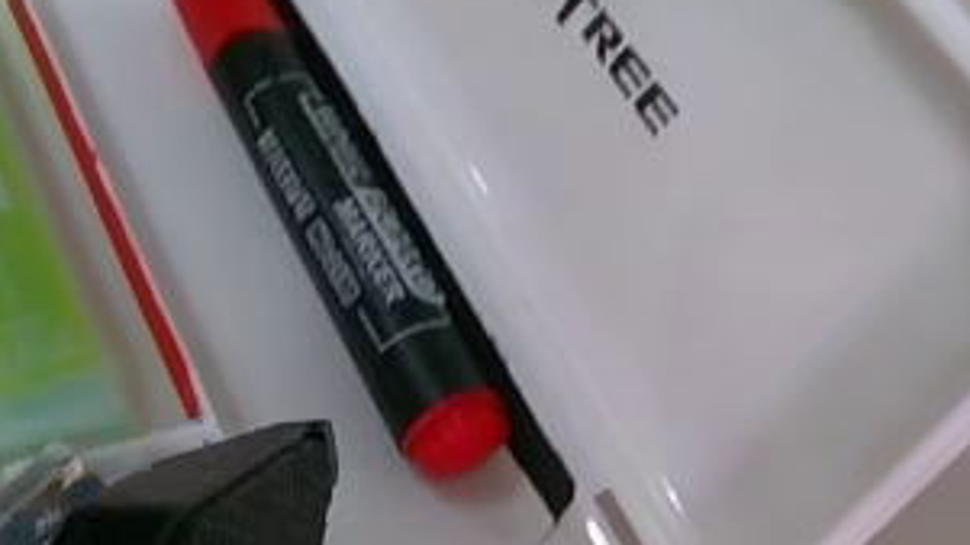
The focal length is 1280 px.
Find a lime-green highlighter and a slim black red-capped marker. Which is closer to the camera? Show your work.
Lime-green highlighter: pixel (4, 333), depth ≈ 17.7 cm
Slim black red-capped marker: pixel (385, 295), depth ≈ 19.9 cm
Depths: 17.7 < 19.9
Answer: lime-green highlighter
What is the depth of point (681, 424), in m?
0.186
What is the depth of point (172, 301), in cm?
20.5
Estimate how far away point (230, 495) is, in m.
0.080
